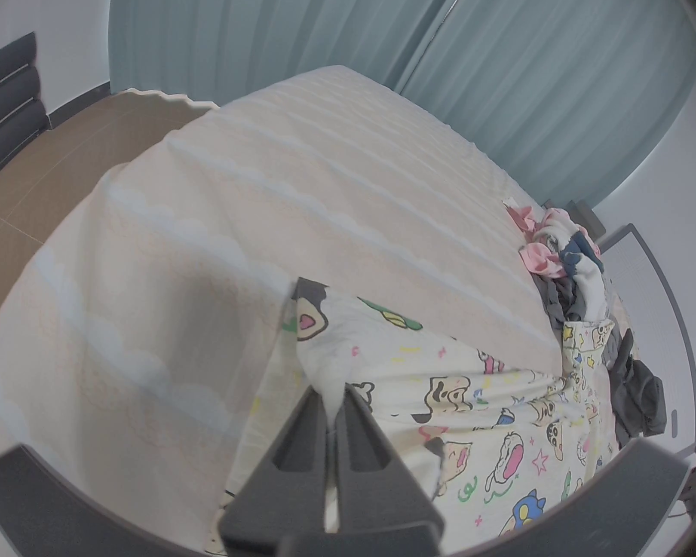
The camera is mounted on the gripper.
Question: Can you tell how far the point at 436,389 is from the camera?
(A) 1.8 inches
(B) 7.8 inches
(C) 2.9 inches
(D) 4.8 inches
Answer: (D)

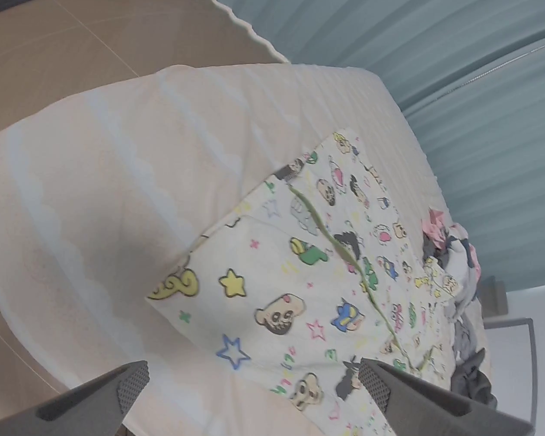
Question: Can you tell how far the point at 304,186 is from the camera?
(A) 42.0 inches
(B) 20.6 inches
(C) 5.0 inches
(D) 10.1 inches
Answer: (D)

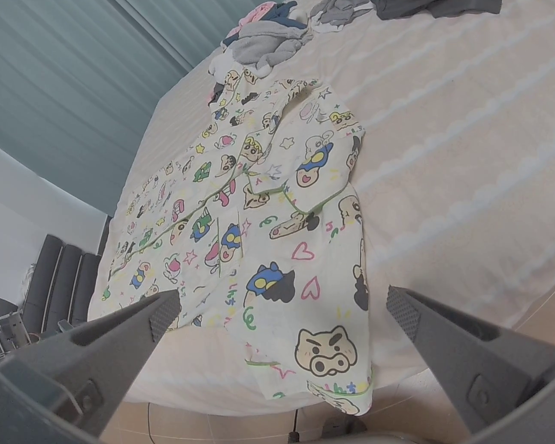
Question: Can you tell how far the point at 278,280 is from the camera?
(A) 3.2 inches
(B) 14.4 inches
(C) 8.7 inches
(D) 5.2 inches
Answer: (C)

